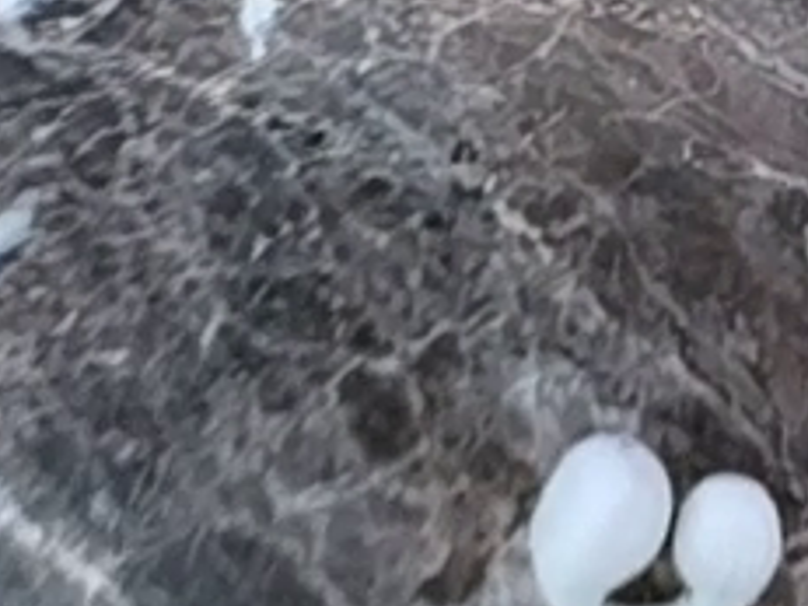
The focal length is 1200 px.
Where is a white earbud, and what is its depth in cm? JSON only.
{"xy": [610, 502], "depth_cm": 12.1}
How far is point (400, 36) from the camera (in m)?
0.135
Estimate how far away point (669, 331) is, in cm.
13.5
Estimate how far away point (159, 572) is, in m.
0.130
